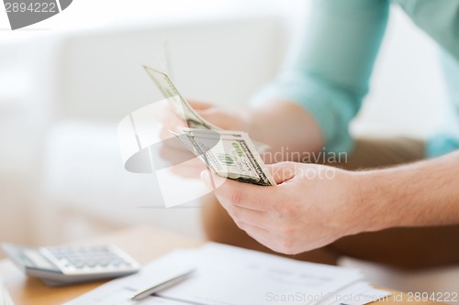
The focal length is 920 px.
the pen est. width: 0.008 meters
